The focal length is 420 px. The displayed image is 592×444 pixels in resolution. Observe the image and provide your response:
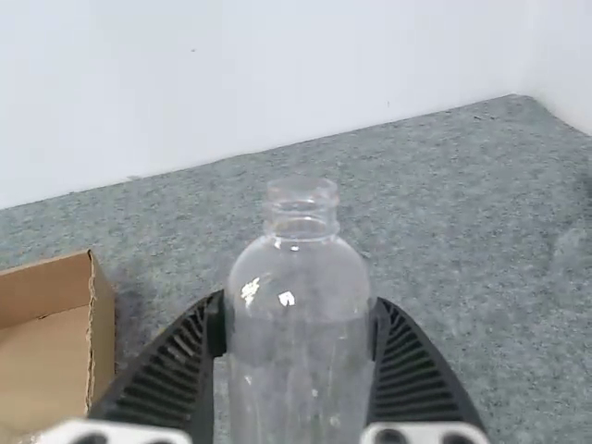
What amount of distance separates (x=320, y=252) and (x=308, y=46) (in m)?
0.387

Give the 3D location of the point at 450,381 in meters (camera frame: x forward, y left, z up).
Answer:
(0.089, -0.031, -0.034)

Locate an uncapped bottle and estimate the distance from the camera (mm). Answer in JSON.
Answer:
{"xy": [297, 250], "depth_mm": 118}

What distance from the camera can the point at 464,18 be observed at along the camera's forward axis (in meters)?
0.486

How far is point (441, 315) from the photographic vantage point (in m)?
0.309

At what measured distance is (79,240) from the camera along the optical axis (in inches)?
16.12

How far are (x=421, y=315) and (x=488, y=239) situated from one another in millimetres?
107

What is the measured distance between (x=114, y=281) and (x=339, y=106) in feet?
1.039

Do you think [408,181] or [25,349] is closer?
[25,349]

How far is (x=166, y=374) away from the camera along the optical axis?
9.2cm

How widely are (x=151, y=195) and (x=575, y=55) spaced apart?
0.504 m

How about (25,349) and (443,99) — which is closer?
(25,349)

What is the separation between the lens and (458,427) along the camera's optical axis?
7.5cm

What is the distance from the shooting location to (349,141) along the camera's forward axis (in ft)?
1.679

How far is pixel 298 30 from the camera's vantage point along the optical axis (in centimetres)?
43.7

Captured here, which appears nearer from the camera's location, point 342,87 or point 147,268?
point 147,268

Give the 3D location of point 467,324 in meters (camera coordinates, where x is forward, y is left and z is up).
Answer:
(0.302, -0.118, -0.073)

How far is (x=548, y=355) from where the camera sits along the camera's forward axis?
0.277 metres
